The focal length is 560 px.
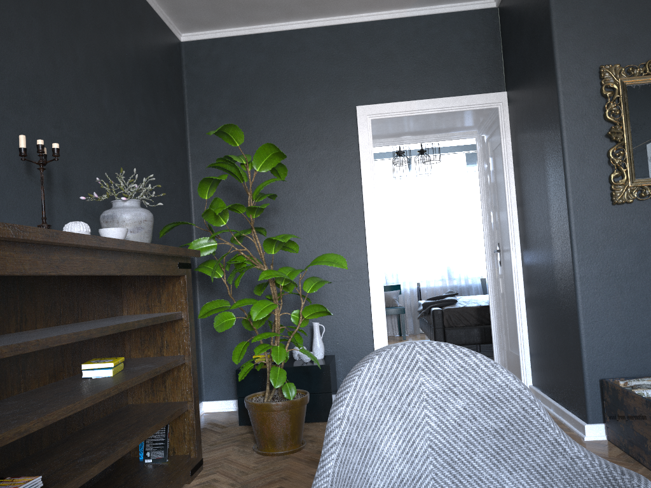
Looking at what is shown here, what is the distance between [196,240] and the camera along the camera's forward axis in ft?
10.9

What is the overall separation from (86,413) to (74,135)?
133 centimetres

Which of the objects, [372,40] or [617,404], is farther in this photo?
[372,40]

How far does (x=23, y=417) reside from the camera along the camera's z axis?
1.70 metres

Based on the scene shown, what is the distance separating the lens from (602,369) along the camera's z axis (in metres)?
3.06

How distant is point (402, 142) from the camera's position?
5.27 meters

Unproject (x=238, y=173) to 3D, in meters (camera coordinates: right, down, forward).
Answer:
(-0.52, -0.47, 3.35)

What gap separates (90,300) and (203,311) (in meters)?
0.88

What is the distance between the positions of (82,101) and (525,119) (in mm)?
2761

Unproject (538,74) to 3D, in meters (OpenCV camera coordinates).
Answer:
(1.31, -1.10, 3.47)

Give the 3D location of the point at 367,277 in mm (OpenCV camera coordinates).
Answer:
(319, 187, 4324)

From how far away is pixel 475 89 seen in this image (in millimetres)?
4307

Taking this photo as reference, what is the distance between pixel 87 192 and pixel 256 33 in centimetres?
227

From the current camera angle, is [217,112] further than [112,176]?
Yes

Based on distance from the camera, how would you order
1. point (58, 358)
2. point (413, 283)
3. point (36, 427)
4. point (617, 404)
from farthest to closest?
point (413, 283)
point (617, 404)
point (58, 358)
point (36, 427)

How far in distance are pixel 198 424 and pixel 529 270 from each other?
2.47m

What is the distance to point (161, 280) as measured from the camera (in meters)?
3.03

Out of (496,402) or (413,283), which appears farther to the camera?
(413,283)

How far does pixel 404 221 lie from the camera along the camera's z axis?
8806 millimetres

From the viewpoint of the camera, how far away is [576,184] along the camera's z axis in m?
3.11

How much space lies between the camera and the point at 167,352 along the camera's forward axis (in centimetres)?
301

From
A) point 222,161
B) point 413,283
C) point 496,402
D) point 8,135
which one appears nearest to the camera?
point 496,402

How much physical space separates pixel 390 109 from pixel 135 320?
270 centimetres
